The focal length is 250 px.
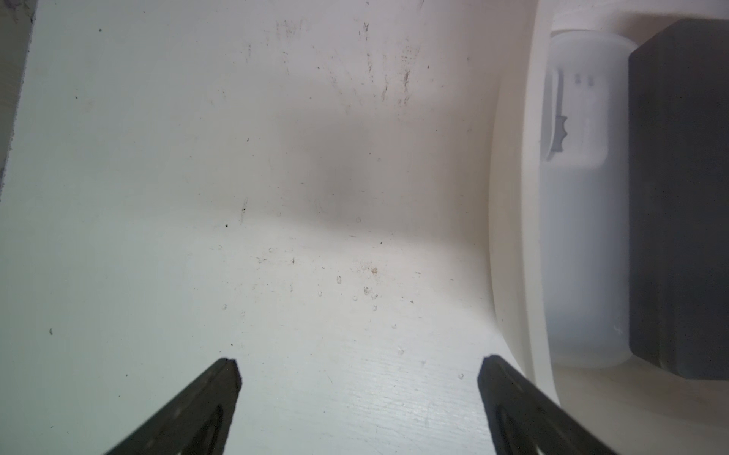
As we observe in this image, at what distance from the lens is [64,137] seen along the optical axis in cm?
19.8

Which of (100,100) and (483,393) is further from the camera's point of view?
(100,100)

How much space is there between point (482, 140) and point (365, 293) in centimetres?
14.2

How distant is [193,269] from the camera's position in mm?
194

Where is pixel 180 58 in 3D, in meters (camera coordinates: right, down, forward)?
(-0.141, -0.122, 0.200)

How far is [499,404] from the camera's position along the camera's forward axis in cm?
8.3

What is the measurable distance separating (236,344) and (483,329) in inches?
7.31

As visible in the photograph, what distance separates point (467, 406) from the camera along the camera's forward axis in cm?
19.0

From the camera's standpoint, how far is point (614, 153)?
0.18 meters

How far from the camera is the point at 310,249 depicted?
19.4 cm

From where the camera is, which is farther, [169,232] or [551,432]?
[169,232]

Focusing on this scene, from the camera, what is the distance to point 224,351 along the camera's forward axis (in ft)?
0.63

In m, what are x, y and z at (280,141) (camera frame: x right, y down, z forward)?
(-0.062, -0.060, 0.197)

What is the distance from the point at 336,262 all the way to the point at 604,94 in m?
0.23

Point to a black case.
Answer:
[678, 196]

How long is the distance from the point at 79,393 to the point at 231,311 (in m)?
0.13

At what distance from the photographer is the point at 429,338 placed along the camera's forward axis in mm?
192

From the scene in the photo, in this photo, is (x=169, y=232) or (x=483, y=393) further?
(x=169, y=232)
